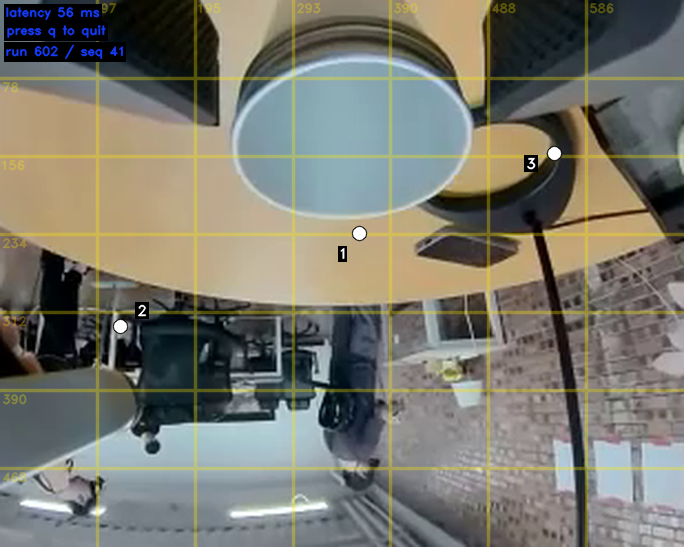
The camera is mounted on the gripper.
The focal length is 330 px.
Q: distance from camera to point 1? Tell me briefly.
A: Maybe 0.39 m.
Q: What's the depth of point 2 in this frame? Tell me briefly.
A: Close to 3.34 m.
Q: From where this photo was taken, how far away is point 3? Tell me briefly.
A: 0.23 m, roughly.
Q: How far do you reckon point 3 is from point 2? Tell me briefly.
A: 4.14 m or so.
